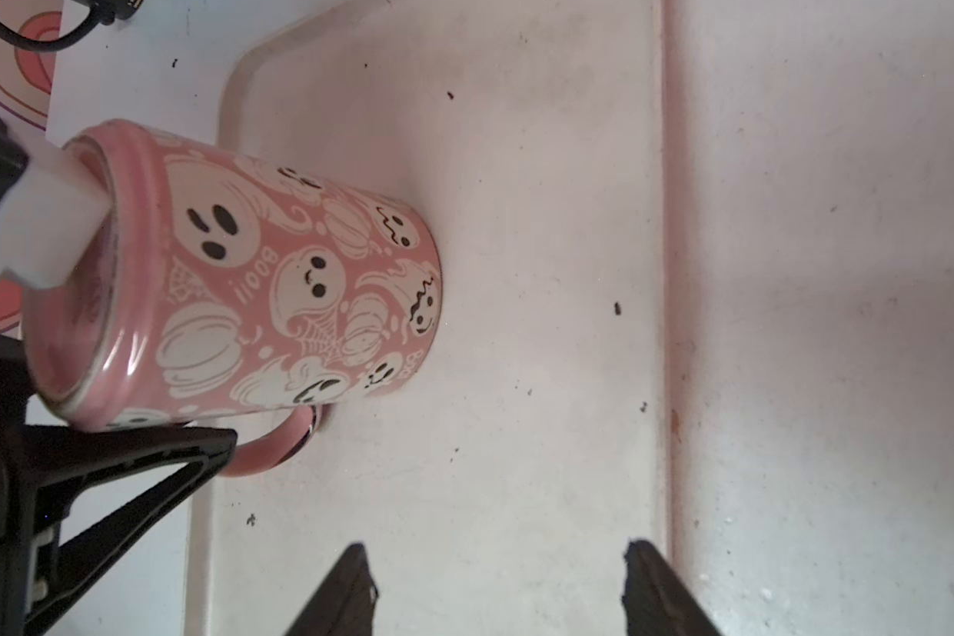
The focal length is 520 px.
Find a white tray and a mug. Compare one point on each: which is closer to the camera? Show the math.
White tray: pixel (469, 93), depth ≈ 22.2 cm
Mug: pixel (249, 291), depth ≈ 15.1 cm
Compare the depths: 15.1 < 22.2
Closer to the camera: mug
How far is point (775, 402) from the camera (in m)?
0.150
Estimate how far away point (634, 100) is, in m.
0.180
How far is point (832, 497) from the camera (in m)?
0.141
